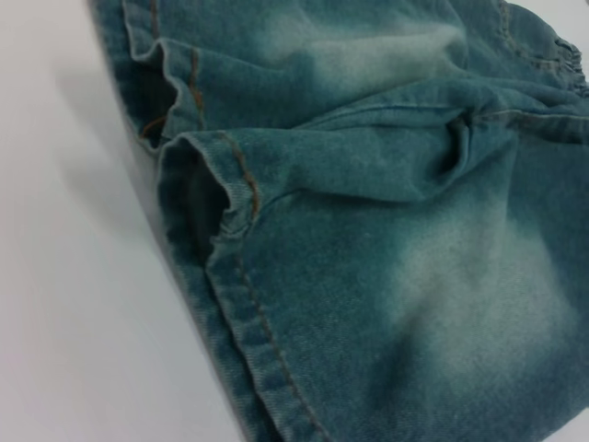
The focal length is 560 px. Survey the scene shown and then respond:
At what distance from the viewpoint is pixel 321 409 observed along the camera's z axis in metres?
0.215

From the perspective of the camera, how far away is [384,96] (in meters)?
0.301

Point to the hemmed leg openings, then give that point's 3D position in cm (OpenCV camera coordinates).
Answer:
(198, 197), at (-3.6, -1.1, 22.1)

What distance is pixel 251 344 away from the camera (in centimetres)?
21.0

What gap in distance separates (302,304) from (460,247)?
0.394 ft

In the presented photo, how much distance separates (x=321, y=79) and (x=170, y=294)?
15.0 cm

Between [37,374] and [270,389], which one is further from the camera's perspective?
[270,389]

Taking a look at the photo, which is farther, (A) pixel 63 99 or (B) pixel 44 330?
(A) pixel 63 99

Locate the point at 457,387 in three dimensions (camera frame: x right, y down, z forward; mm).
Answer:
(78, 75, 262)

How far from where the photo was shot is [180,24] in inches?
10.81

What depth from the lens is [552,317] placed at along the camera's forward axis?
0.331m

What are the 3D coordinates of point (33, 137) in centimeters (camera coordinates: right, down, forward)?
(-9.3, -3.2, 20.6)

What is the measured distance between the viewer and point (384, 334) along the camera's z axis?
9.94 inches

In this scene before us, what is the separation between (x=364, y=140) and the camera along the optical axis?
0.278 meters

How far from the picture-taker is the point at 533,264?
0.349m

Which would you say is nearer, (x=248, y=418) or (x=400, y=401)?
(x=248, y=418)

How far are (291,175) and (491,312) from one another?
0.146 m
